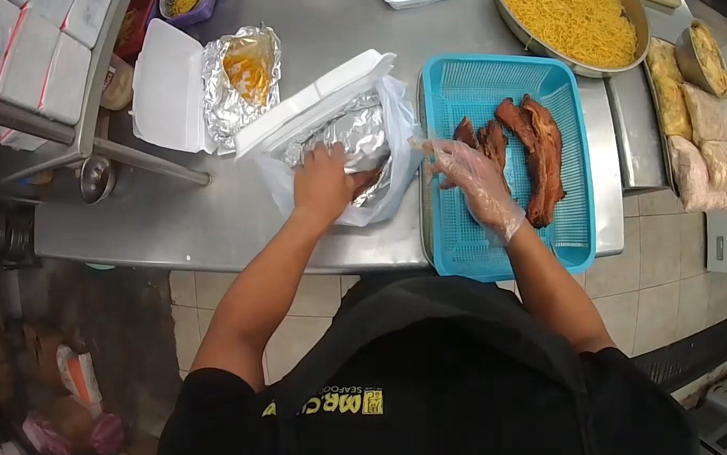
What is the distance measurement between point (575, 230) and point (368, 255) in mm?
409

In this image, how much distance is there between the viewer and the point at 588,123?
1.942ft

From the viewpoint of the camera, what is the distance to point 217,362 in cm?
29.3

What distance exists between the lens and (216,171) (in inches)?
26.07

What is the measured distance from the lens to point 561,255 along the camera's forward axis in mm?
543

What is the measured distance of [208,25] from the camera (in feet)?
2.304

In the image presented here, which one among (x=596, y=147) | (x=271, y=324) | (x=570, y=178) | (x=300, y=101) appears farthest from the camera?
(x=596, y=147)

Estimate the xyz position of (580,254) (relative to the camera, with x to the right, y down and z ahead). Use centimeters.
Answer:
(39.6, 5.4, 49.8)

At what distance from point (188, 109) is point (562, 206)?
0.828 m

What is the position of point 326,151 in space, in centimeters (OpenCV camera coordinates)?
(-6.3, -12.9, 54.2)

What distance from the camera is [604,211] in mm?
574

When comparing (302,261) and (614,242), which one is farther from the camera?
(614,242)

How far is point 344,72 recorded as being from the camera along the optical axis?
42.3 centimetres

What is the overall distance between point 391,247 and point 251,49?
0.557 meters

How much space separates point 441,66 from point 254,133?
0.349 meters

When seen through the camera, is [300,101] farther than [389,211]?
No

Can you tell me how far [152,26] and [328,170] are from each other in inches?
19.84

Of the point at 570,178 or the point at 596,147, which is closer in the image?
the point at 570,178

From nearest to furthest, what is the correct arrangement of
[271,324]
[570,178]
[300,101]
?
[271,324], [300,101], [570,178]

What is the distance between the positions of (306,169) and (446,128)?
11.35 inches

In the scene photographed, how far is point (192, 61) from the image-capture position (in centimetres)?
60.4

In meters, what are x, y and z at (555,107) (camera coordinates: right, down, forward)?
(0.388, -0.238, 0.538)

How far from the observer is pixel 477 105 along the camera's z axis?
59.6 cm
